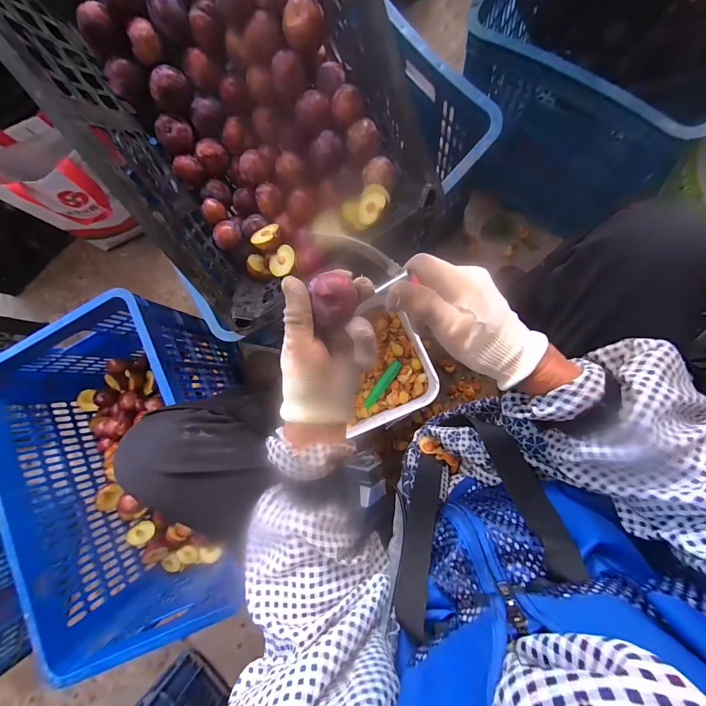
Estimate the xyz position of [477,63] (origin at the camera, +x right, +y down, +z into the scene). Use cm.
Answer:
(19.7, -45.8, 51.4)

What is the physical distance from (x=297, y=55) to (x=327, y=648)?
679 millimetres

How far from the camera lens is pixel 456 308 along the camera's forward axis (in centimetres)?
25.2

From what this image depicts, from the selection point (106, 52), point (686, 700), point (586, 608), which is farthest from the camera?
point (106, 52)

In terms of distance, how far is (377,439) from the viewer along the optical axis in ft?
1.804

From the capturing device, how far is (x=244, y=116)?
54.0cm

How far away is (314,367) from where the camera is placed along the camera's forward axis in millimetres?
281

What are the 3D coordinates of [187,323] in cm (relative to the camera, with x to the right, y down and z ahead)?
(-34.0, -6.2, 66.9)

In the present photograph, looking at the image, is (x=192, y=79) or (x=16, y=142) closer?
(x=192, y=79)

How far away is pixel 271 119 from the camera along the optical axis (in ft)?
1.781

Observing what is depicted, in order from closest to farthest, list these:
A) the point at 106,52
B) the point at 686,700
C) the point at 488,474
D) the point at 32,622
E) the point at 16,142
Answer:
the point at 686,700 < the point at 488,474 < the point at 106,52 < the point at 32,622 < the point at 16,142

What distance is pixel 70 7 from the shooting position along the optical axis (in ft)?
1.466

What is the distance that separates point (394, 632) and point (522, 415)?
22.9 centimetres

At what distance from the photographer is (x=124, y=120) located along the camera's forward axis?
45.8 cm

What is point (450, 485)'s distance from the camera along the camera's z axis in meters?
0.410

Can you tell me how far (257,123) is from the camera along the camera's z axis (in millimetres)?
548

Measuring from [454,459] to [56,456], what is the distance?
2.540 feet

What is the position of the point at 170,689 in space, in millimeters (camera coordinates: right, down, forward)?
(-393, 725, 700)

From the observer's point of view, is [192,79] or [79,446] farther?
[79,446]

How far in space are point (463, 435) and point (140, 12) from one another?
714 millimetres

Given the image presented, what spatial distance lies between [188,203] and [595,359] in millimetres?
599

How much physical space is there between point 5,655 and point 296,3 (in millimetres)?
1360

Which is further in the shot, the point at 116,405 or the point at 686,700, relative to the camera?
the point at 116,405
